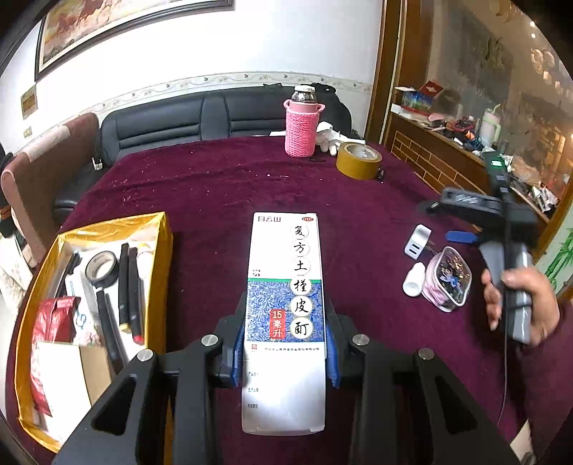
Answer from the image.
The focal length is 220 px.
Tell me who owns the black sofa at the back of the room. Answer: Can't tell from the photo.
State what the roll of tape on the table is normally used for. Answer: It is used for sticking things together or sealing packages.
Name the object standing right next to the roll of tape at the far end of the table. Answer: A bottle in a pink sleeve.
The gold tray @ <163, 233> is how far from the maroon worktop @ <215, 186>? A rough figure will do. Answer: about 18 centimetres
